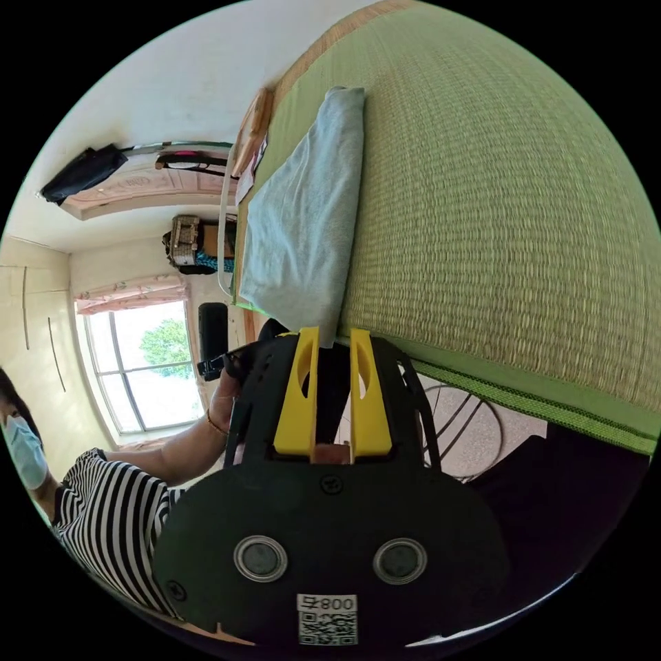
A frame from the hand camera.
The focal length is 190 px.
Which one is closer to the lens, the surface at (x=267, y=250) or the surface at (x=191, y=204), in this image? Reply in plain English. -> The surface at (x=267, y=250), by the look of it.
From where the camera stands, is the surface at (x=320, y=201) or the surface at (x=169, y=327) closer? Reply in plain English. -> That would be the surface at (x=320, y=201).
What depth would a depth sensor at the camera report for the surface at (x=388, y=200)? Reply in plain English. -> Somewhere near 17.7 cm.
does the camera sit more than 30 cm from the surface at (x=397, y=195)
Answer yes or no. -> no
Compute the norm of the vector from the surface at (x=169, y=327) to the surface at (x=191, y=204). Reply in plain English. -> The distance is about 214.5 cm.
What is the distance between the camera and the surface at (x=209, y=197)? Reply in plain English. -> Estimated at 165.4 cm.
